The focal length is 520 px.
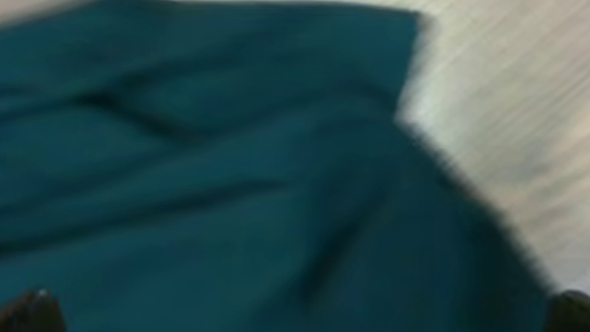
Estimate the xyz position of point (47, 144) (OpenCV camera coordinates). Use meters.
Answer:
(-0.144, -0.013, 0.301)

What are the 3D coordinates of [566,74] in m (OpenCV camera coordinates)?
(0.143, -0.048, 0.265)

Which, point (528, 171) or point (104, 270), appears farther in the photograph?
point (104, 270)

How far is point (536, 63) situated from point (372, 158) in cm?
10.1

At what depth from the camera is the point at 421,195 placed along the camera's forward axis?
271 mm

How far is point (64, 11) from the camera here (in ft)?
0.98

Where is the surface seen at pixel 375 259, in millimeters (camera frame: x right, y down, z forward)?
(42, 48, 275)

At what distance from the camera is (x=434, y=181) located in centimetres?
27.2

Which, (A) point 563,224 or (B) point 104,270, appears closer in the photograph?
(A) point 563,224

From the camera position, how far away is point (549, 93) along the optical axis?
0.877 feet

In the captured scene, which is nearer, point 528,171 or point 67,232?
point 528,171

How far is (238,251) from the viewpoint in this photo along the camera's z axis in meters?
0.28

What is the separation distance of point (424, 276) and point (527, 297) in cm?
5.3

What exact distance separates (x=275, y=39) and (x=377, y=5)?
59mm

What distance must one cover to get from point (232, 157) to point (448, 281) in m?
0.13

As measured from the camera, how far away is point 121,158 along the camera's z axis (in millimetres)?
294

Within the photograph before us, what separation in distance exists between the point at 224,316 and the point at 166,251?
4.8cm

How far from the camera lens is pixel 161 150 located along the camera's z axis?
0.951 ft

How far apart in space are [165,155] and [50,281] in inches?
3.90

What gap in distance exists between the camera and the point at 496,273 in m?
0.27

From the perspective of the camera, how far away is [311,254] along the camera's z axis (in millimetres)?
281
